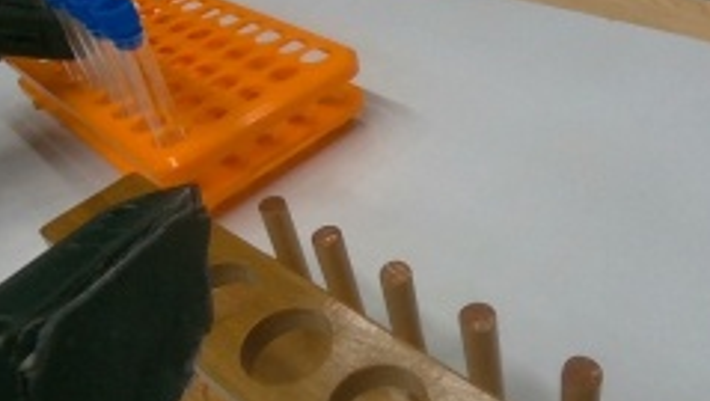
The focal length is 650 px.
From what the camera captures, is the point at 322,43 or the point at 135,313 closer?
the point at 135,313

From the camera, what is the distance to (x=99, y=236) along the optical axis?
0.077m

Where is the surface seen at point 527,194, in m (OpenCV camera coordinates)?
(0.085, -0.003, 0.307)

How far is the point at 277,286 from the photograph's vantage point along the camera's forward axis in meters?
0.180

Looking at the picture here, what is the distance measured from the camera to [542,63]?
1.284 ft

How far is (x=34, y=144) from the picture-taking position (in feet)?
1.461

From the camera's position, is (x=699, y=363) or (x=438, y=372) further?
(x=699, y=363)

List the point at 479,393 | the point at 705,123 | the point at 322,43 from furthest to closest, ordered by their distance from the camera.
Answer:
the point at 322,43
the point at 705,123
the point at 479,393

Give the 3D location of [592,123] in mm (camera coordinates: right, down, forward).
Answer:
(130, -42, 337)

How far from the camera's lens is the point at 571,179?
0.307 metres

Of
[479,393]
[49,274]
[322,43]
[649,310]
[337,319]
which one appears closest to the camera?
[49,274]

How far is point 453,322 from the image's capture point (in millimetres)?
261

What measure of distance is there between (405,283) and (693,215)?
16.2 centimetres

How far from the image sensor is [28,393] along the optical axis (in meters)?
0.061

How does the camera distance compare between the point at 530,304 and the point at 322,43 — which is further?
the point at 322,43

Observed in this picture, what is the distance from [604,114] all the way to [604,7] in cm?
17.6

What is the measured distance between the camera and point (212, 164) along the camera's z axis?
1.055ft

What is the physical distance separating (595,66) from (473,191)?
13.1 centimetres

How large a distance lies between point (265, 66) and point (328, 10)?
0.531 ft

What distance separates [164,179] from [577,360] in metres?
0.217

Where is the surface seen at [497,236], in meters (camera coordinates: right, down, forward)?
(0.066, 0.016, 0.291)

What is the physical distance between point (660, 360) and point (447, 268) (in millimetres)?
96

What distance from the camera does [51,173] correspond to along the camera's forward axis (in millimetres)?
414
